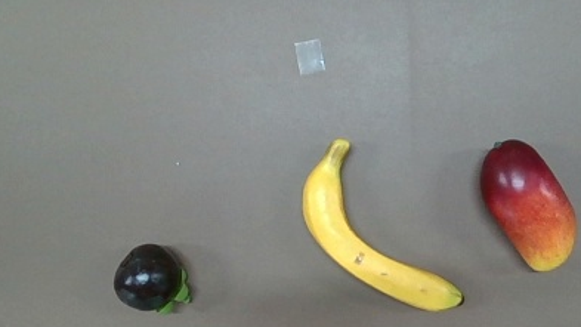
**Question:** Which should a helper touch first if told to work through the objects from left to right in this photo, the dark fruit at pixel (x=150, y=275) or the banana at pixel (x=419, y=287)?
(a) the dark fruit
(b) the banana
**Answer:** (a)

**Question:** Scanning the picture right to left like Arabic text, which would you reach first, the banana at pixel (x=419, y=287) or the dark fruit at pixel (x=150, y=275)?
(a) the banana
(b) the dark fruit
**Answer:** (a)

